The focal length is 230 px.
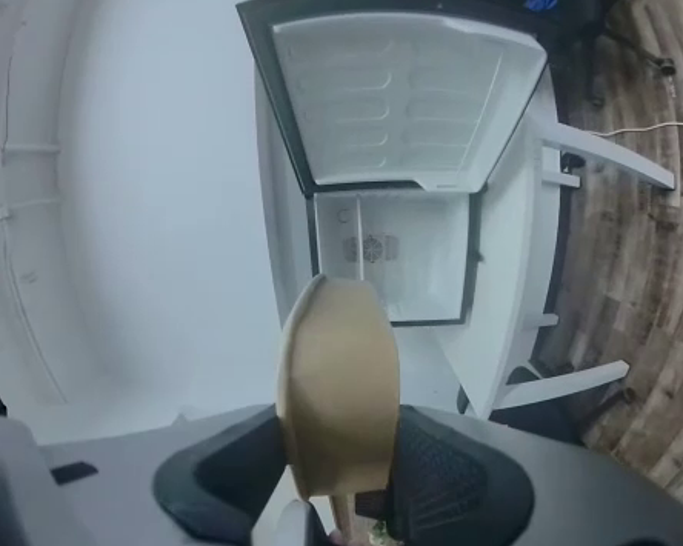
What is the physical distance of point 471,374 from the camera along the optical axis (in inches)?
25.13

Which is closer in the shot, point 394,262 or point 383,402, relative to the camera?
point 383,402

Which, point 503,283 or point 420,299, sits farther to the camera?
point 420,299

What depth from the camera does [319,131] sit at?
42.5 cm

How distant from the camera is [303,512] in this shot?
145 mm

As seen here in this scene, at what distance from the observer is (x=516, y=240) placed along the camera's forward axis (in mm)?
456

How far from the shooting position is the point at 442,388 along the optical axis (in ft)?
3.39

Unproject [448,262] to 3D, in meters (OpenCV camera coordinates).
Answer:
(0.358, -0.041, 0.740)

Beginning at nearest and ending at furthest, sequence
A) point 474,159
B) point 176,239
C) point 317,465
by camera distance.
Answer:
point 317,465, point 474,159, point 176,239

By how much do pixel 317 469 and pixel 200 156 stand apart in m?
1.17

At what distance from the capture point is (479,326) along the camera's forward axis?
2.018 ft

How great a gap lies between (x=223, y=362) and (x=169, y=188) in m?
0.91

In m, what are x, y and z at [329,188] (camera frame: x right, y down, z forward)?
(-0.029, -0.211, 0.568)

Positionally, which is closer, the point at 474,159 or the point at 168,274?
the point at 474,159

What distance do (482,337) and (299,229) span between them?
2.865 ft

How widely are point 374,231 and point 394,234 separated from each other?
0.07 m

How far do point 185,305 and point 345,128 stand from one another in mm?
1114

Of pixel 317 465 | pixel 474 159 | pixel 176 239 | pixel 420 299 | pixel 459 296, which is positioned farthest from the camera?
pixel 176 239

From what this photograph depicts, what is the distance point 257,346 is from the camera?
42.04 inches

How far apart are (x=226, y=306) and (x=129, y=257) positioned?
0.67 m

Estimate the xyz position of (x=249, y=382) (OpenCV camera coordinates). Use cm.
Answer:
(-50.1, 58.3, 112.4)

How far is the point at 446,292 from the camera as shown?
74.7cm

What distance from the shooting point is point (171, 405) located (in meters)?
1.14
